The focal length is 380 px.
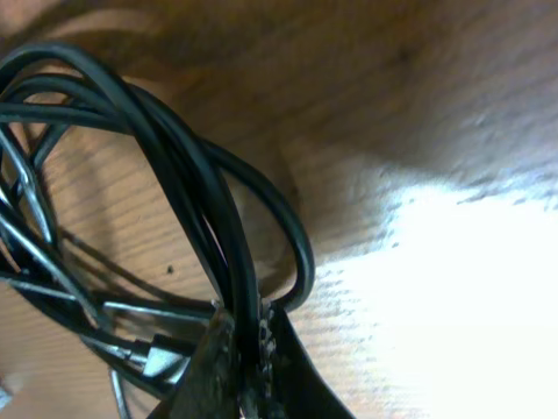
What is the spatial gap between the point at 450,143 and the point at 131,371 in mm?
131

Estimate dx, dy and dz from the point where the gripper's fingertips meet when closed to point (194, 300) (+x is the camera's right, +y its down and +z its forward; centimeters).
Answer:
(-1.9, -0.3, 3.2)

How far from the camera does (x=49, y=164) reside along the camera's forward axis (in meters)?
0.114

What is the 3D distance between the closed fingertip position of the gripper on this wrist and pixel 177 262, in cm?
3.9

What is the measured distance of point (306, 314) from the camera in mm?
117

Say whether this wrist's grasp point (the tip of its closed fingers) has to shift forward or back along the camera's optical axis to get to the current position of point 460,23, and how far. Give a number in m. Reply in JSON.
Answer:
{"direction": "back", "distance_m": 0.023}

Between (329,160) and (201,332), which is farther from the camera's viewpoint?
(201,332)

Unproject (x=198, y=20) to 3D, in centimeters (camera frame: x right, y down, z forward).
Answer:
(-1.8, -4.2, 8.2)

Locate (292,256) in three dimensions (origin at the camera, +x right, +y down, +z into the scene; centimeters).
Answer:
(0.3, 1.3, 10.7)

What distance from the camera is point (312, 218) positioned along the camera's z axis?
100mm

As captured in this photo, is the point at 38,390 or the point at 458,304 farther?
the point at 38,390

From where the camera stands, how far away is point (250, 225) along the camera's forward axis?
0.105 meters

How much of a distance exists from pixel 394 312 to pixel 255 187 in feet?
0.174

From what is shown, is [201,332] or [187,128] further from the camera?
[201,332]

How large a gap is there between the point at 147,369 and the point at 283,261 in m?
0.068

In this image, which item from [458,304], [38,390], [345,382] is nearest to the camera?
[458,304]

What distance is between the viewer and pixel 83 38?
91 mm

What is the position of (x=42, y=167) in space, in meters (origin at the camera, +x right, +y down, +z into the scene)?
(-0.077, -0.014, 0.115)

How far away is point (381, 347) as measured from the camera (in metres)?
0.116

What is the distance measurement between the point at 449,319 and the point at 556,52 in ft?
0.217

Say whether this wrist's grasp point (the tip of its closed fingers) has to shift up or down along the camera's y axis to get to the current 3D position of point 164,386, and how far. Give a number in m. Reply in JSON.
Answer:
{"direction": "down", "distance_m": 0.030}

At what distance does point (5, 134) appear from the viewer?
0.337 ft

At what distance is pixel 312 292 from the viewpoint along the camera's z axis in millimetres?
112

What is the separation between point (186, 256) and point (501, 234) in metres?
0.085

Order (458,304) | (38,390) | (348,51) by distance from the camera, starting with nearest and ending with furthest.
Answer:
(348,51)
(458,304)
(38,390)

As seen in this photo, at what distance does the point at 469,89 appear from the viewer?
7.7cm

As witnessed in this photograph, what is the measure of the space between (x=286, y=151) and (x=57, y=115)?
0.195 feet
